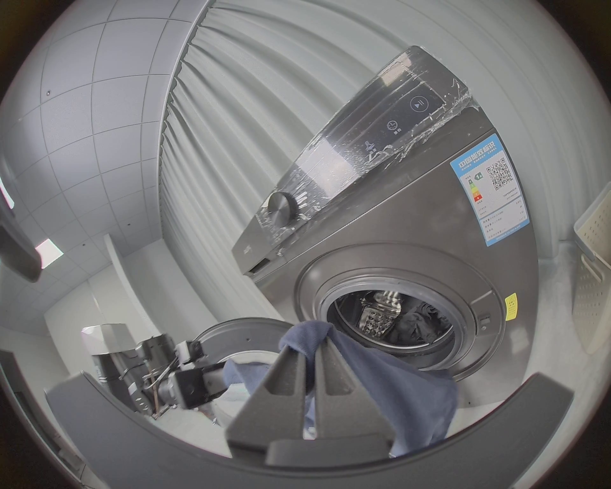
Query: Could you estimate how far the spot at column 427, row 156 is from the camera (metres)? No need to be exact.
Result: around 0.14 m
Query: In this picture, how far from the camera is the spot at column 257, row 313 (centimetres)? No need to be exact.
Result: around 177 cm
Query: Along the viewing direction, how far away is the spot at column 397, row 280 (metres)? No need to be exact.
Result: around 0.23 m
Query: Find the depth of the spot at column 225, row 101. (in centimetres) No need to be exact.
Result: around 84 cm
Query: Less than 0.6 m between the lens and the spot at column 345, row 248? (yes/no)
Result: yes
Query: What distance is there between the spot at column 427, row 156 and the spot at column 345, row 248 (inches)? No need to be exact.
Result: around 7 in
